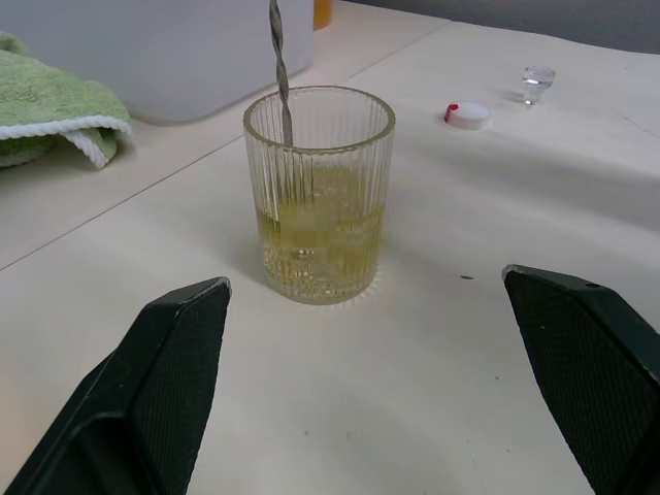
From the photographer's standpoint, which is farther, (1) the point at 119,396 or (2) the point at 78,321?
(2) the point at 78,321

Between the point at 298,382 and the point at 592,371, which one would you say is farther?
the point at 298,382

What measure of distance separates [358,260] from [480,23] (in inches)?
24.59

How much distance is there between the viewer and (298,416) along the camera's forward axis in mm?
174

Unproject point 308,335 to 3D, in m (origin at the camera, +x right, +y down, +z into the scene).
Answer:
(-0.010, 0.045, 0.207)

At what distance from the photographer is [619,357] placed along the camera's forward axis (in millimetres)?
63

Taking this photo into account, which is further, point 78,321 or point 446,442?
point 78,321

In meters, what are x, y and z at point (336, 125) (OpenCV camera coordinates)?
(0.004, -0.065, 0.218)

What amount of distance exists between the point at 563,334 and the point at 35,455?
0.289ft

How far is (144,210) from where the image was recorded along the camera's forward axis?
284mm

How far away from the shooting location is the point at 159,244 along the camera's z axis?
258 mm

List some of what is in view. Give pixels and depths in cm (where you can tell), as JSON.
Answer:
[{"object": "glass stopper", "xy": [536, 79]}, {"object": "cap", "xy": [468, 114], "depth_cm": 37.2}]

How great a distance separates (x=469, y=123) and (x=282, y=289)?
0.249 metres

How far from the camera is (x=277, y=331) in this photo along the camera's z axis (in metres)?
0.209

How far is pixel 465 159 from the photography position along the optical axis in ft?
1.092

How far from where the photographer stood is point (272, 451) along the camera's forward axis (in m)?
0.163

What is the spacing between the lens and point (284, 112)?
0.686 ft

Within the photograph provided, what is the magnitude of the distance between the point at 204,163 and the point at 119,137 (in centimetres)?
6.9
